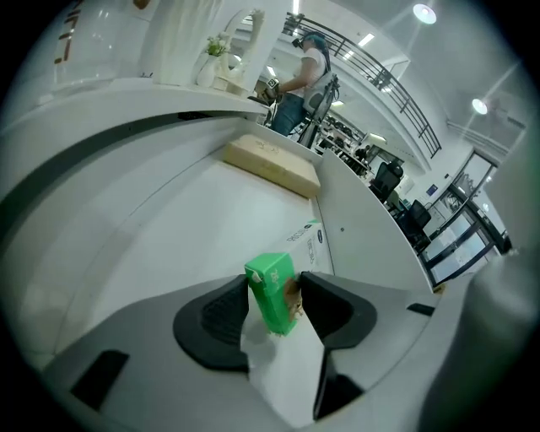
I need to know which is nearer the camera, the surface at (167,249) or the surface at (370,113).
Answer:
The surface at (167,249)
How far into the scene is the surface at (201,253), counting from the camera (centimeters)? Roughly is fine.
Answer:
~12 cm
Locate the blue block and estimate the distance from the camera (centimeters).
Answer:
Not in the image
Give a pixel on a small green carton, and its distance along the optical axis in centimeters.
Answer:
(270,282), 8 cm
